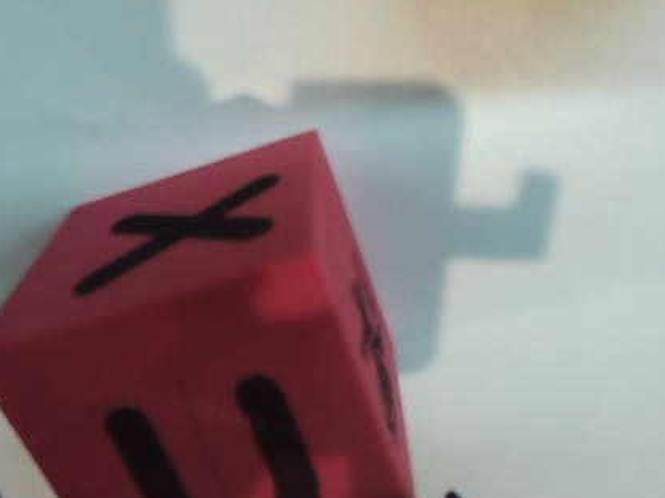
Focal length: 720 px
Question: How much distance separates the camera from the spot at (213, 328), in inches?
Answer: 4 inches

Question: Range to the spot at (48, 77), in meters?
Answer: 0.13 meters

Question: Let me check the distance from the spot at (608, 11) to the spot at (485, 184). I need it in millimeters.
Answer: 36 millimeters

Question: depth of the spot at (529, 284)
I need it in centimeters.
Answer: 15 centimeters

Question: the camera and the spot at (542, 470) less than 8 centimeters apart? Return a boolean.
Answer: false

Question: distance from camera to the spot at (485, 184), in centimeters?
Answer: 14 centimeters

